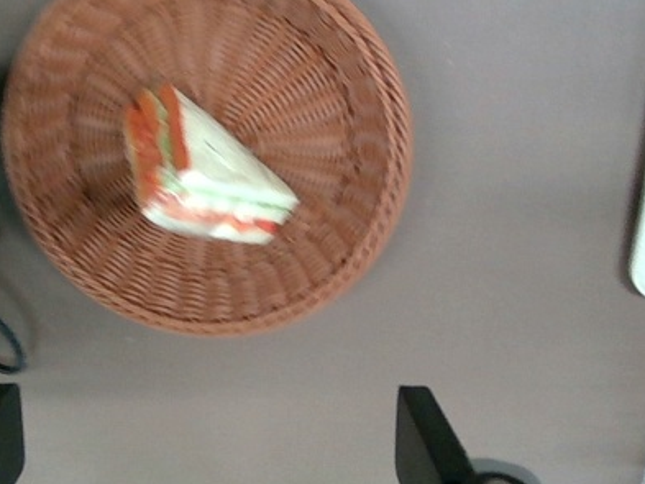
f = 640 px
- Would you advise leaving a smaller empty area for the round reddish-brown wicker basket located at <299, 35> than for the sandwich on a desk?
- no
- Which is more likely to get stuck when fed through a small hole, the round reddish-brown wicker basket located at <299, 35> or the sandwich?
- the round reddish-brown wicker basket
